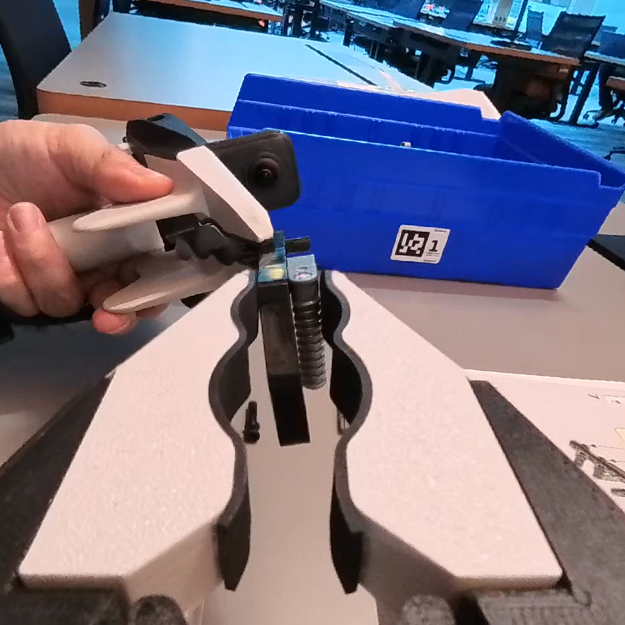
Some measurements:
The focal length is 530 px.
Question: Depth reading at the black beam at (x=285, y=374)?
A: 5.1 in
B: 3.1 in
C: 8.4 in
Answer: A: 5.1 in

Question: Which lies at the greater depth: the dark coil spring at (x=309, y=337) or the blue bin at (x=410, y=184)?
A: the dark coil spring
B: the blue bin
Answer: B: the blue bin

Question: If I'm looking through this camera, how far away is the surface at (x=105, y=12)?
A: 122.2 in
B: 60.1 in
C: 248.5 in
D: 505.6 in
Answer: A: 122.2 in

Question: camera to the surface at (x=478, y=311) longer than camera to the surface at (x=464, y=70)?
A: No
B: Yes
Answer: A: No

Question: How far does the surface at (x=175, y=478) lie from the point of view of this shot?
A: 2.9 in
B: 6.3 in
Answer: A: 2.9 in

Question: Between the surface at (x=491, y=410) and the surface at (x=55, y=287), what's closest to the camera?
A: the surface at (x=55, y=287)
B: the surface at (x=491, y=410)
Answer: B: the surface at (x=491, y=410)

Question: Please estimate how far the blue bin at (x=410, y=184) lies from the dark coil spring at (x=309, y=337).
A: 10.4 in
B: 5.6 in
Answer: A: 10.4 in

